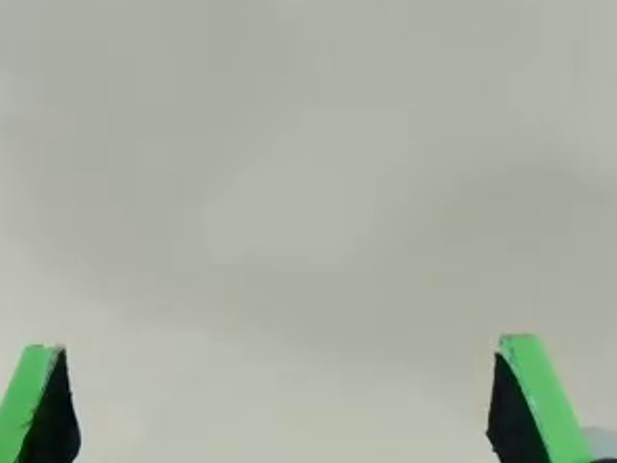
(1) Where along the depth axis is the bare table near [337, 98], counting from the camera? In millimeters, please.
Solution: Its depth is about 412mm.
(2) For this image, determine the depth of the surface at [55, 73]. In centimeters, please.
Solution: 43.4cm.
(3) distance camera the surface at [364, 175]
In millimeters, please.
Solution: Roughly 425mm from the viewpoint.
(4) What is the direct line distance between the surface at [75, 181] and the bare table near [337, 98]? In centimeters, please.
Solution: It's about 17.4cm.
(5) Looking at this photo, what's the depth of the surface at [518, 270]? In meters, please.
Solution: The camera is 0.431m from the surface at [518, 270].
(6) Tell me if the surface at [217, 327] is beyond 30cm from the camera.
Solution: yes
